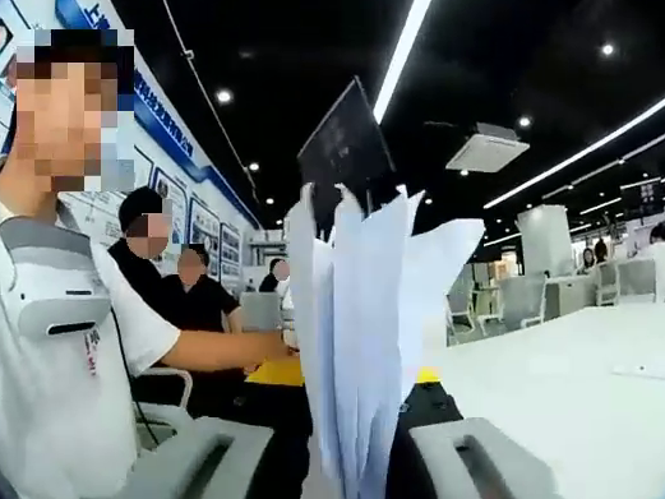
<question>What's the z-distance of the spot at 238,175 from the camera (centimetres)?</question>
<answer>I'd say 428.4 cm.</answer>
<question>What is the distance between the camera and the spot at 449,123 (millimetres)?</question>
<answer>The depth is 2927 mm.</answer>
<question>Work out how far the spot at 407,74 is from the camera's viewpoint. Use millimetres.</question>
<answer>2218 mm.</answer>
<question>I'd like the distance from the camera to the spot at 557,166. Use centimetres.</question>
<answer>Close to 319.5 cm.</answer>
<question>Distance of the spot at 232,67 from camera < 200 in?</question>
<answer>Yes.</answer>
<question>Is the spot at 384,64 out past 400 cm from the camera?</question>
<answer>No.</answer>
